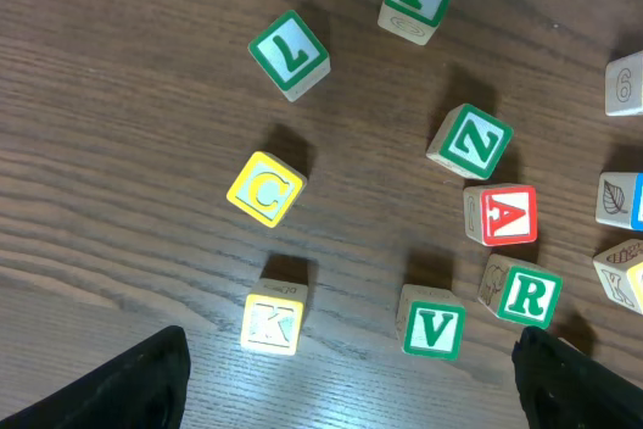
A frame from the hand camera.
**Question:** Measure the gap from the fingertips to the light-wood cube at 639,268. Answer in a sentence.
**Answer:** I'd put it at 19.4 centimetres.

**Question:** To get my fingers lined up with the yellow-faced cube at 268,185, which way and how far do I move sideways? Tell me briefly.
**Answer:** Around 4.0 centimetres to the left.

**Question:** Is the gripper going to be short of the yellow-faced cube at 268,185 even after moving 5 centimetres in the direction it points? (Y/N)
**Answer:** Y

